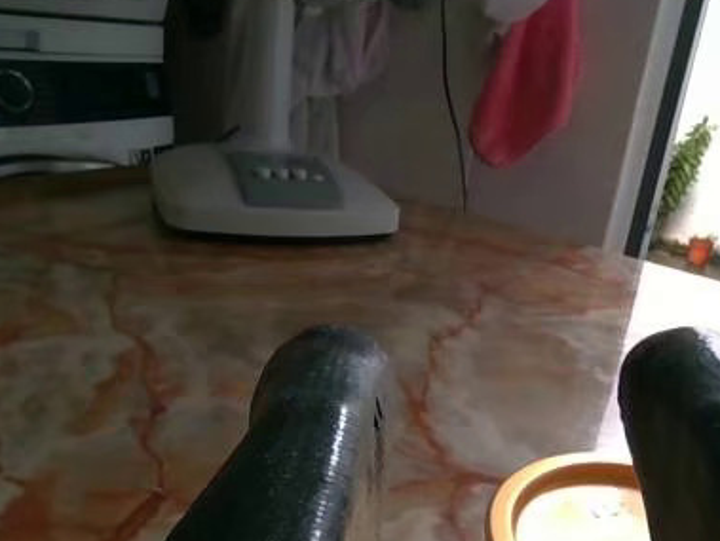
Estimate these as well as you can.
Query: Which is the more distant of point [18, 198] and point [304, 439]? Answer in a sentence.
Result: Of point [18, 198] and point [304, 439], the more remote from the camera is point [18, 198].
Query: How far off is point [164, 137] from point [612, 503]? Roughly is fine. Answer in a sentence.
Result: A straight line from point [612, 503] to point [164, 137] would be 1061 mm long.
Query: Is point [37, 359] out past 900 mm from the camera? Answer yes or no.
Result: No.
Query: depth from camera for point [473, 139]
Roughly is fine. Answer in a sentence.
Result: The camera sees point [473, 139] at a depth of 1022 mm.
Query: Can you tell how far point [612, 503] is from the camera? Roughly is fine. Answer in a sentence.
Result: From where the picture was taken, point [612, 503] is about 302 mm away.
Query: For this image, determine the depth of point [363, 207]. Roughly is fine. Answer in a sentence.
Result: The z-distance from the camera to point [363, 207] is 791 mm.
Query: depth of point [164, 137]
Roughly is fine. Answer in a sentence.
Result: The camera is separated from point [164, 137] by 1240 mm.
